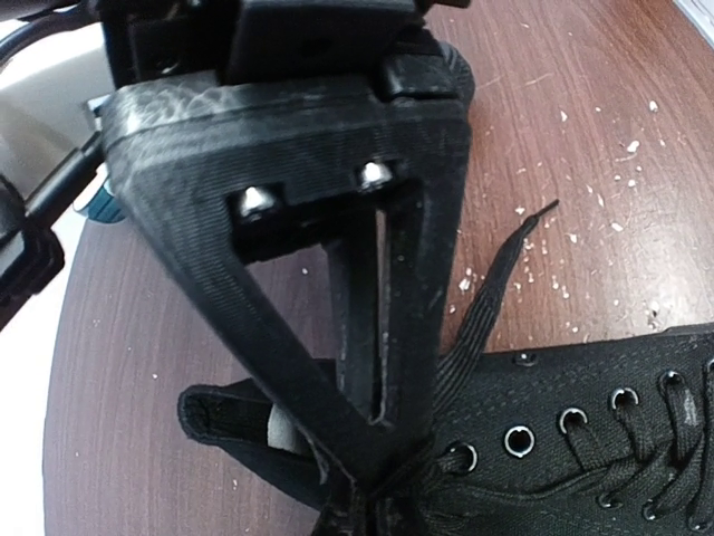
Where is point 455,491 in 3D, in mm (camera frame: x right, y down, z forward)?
(24, 58, 90)

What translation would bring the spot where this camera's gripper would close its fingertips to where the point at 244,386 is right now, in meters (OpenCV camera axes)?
(-0.045, -0.014, 0.034)

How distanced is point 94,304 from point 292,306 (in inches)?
11.41

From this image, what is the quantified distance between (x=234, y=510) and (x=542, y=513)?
0.557 ft

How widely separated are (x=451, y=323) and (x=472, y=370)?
0.056m

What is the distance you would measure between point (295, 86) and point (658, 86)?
0.695 ft

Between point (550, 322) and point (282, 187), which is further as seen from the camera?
point (550, 322)

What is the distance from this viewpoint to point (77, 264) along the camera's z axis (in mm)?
405

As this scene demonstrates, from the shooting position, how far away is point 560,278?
0.148 m

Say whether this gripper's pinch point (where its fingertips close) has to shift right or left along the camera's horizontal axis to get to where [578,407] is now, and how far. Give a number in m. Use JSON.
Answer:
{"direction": "right", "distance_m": 0.058}

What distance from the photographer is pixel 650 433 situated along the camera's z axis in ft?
0.253

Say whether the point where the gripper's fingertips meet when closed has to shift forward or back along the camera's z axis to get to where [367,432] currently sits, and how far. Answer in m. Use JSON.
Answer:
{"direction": "back", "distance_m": 0.021}

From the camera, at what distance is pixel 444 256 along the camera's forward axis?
0.237ft

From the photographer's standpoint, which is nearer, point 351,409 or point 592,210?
point 351,409

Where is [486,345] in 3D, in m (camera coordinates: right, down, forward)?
(0.051, 0.028, 0.154)

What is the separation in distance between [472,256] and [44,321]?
1.821ft

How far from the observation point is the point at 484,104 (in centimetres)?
19.4

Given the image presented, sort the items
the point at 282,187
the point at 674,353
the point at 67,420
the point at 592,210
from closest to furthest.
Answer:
1. the point at 282,187
2. the point at 674,353
3. the point at 592,210
4. the point at 67,420

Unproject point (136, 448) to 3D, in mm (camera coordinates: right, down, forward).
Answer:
(-180, 132, 236)

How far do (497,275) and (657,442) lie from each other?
100 millimetres

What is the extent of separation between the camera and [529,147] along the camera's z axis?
0.173 m

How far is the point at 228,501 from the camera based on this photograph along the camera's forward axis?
184 millimetres

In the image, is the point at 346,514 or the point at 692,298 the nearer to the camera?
the point at 346,514

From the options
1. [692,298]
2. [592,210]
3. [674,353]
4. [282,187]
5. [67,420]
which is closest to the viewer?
[282,187]

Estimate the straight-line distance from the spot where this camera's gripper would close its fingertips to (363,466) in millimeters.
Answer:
24

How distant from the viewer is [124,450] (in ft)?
0.796

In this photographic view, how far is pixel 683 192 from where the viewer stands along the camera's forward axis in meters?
0.129
